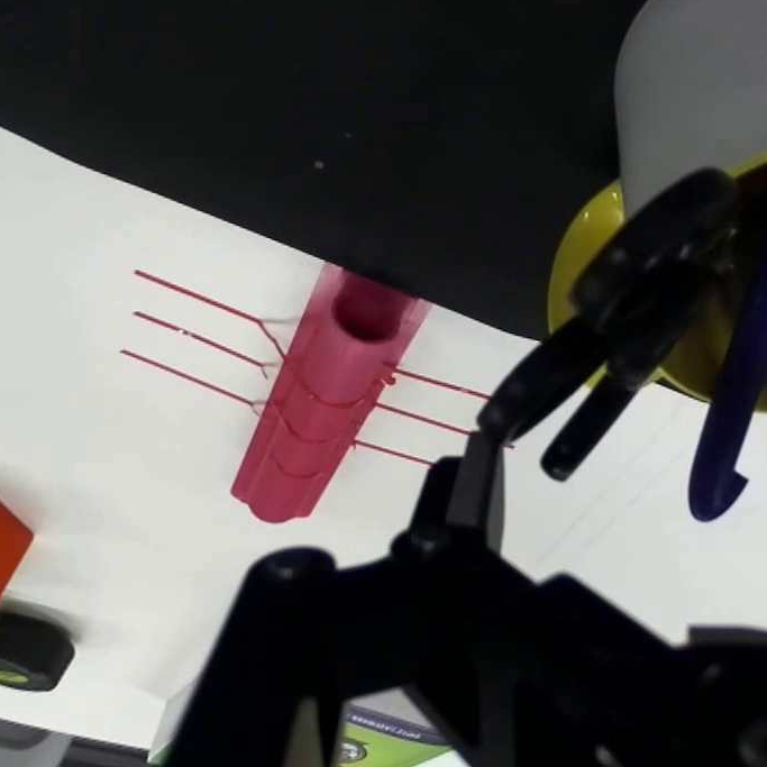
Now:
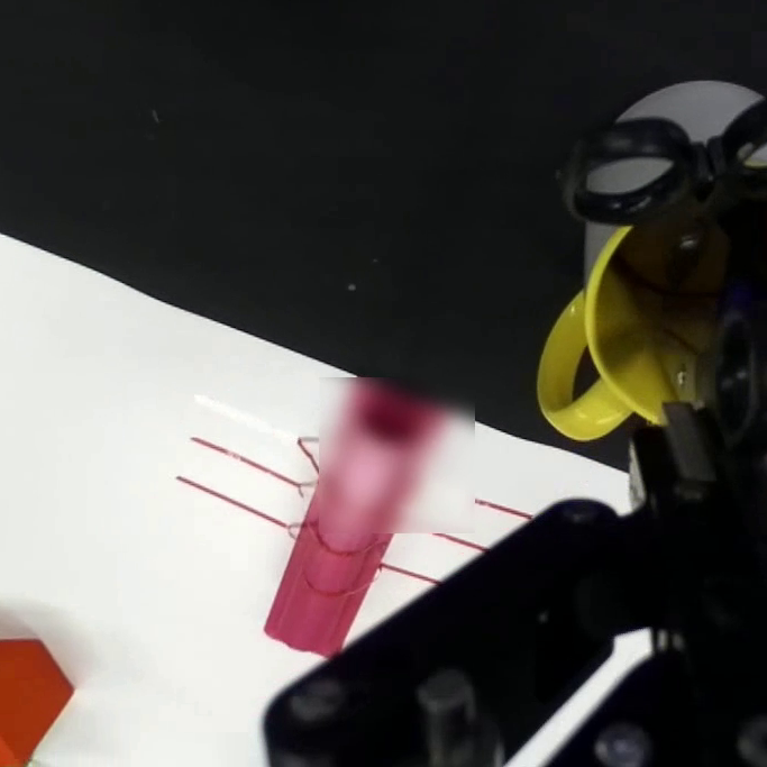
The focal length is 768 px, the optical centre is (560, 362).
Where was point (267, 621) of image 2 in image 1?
[234, 488]
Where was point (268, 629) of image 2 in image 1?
[236, 494]
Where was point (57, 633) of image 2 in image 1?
[8, 486]
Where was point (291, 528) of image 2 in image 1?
[254, 405]
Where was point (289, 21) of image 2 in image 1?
out of view
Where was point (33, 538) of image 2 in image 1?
out of view
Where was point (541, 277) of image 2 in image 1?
[550, 168]
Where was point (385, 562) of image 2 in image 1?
[359, 439]
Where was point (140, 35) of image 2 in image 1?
out of view
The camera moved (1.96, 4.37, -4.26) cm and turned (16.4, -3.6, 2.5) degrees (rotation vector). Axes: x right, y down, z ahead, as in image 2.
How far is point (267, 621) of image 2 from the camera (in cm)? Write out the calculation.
In image 1: (234, 488)
Lens distortion: small
Corrected for the turn = (234, 488) rotated by (-16.4, 3.6, -2.5) degrees = (273, 740)
Disparity in y = 740 - 621 = 119 px
Pixels from centre = 740 - 362 = 378 px
Depth = (focal length · move down - pixels from centre · move ahead) / disparity = (768 · 4.37 - 378 · (-4.26)) / 119 = (3356.16 - (-1610.28)) / 119 = 4966.44 / 119 = 41.7 cm
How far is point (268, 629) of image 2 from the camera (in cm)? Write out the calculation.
In image 1: (236, 494)
Lens distortion: small
Corrected for the turn = (236, 494) rotated by (-16.4, 3.6, -2.5) degrees = (274, 747)
Disparity in y = 747 - 629 = 118 px
Pixels from centre = 747 - 362 = 385 px
Depth = (focal length · move down - pixels from centre · move ahead) / disparity = (768 · 4.37 - 385 · (-4.26)) / 118 = (3356.16 - (-1640.1)) / 118 = 4996.26 / 118 = 42.3 cm
